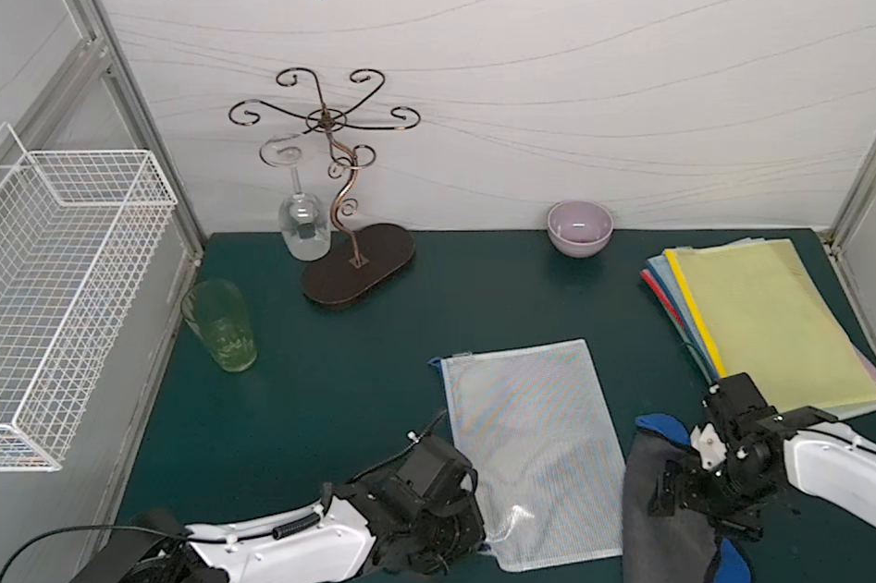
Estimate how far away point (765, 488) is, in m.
0.73
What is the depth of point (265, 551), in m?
0.51
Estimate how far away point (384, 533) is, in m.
0.63
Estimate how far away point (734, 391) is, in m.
0.76
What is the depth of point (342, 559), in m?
0.59
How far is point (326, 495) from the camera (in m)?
0.61
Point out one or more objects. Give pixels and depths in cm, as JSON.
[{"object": "green plastic cup", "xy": [226, 334], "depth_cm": 101.3}, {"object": "hanging wine glass", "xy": [302, 231], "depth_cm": 98.1}, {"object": "lilac ceramic bowl", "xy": [576, 230], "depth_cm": 121.4}, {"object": "dark oval stand base", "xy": [361, 264], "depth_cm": 118.5}]
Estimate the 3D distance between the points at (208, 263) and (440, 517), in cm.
71.6
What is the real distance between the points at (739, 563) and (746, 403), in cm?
24.7
